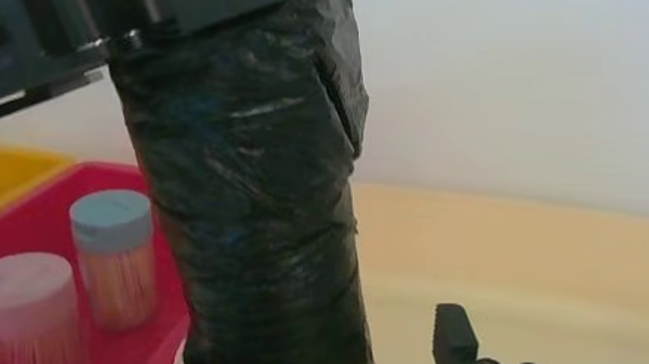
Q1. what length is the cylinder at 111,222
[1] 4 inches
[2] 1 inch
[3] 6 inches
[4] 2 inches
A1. 1

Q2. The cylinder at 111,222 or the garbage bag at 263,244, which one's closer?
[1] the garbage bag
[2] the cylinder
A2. 1

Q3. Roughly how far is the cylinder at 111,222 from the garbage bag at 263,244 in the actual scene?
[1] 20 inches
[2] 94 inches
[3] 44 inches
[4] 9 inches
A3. 4

